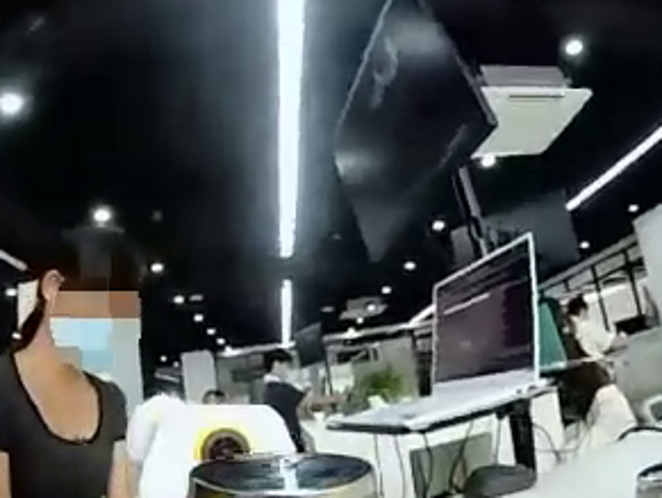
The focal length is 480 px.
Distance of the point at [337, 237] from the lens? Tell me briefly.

Looks like 5.77 meters.

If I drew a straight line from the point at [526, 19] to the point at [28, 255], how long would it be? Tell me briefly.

Around 5.35 meters.

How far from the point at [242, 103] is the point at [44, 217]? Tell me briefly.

They're about 2.39 meters apart.

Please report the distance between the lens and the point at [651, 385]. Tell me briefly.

The camera is 2.26 meters from the point at [651, 385].

